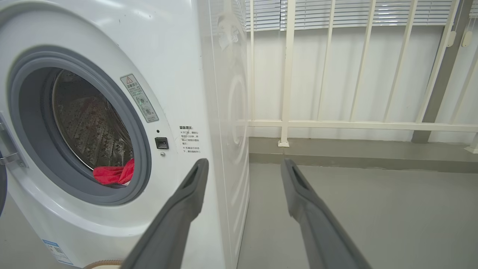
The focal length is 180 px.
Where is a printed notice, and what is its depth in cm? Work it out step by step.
Location: (189, 135)
Opposite edges: (189, 125), (191, 153)
Size in the image = sqrt((191 - 189)^2 + (153 - 125)^2) = 28 px
Physical size: about 4.6 cm
Depth = focal length * physical size / size in the image = 180 * 4.6 / 28 = 29.6 cm
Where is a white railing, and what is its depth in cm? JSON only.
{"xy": [385, 125], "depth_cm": 111.3}
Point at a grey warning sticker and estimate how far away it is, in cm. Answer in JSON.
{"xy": [128, 79], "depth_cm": 29.0}
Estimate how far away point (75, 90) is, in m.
0.57
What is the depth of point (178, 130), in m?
0.29
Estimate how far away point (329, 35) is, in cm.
100.6
